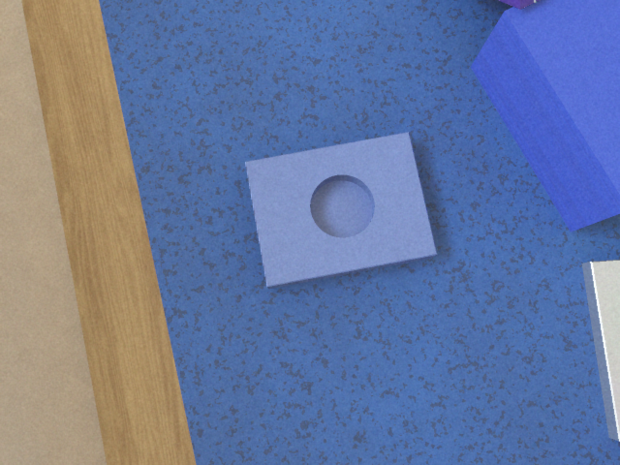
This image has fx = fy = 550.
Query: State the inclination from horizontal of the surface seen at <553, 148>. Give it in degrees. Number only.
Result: 90
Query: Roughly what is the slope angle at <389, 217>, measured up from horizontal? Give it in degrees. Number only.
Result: 0
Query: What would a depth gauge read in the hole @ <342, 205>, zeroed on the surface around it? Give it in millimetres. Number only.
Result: 10
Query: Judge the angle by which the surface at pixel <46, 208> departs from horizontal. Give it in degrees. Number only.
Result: 90
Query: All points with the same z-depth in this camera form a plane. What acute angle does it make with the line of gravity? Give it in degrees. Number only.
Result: 80
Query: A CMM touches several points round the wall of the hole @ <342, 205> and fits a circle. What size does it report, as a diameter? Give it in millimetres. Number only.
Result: 31
